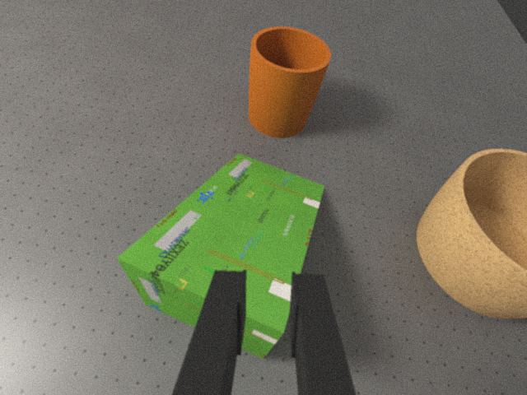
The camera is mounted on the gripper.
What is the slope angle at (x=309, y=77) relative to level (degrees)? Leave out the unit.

88

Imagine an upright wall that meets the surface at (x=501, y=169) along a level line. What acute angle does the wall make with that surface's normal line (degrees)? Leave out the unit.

88

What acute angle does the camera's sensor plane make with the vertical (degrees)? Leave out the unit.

55

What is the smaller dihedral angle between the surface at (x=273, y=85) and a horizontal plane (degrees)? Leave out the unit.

88

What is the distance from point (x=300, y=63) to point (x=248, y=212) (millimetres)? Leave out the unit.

210

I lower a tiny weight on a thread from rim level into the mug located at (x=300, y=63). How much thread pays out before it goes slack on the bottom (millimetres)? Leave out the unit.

89

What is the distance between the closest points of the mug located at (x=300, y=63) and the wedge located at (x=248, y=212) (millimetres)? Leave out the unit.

41

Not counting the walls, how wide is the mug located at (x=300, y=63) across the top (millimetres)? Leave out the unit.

73

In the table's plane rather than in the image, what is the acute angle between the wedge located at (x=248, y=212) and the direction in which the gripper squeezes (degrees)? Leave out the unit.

71

